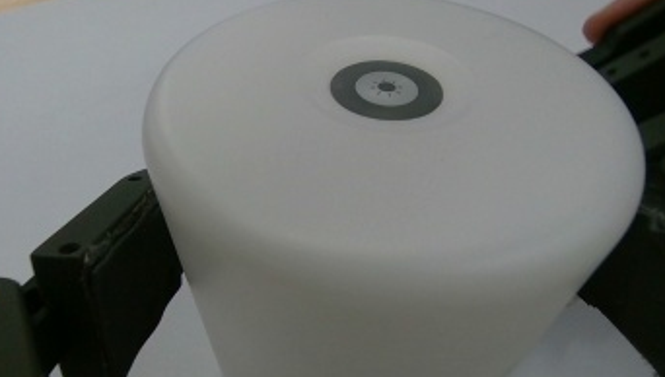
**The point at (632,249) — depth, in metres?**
0.074 metres

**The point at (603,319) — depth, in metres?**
0.177 metres

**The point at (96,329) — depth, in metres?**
0.069 metres

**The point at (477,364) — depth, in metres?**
0.063 metres

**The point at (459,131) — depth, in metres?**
0.061 metres

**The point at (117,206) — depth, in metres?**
0.078 metres

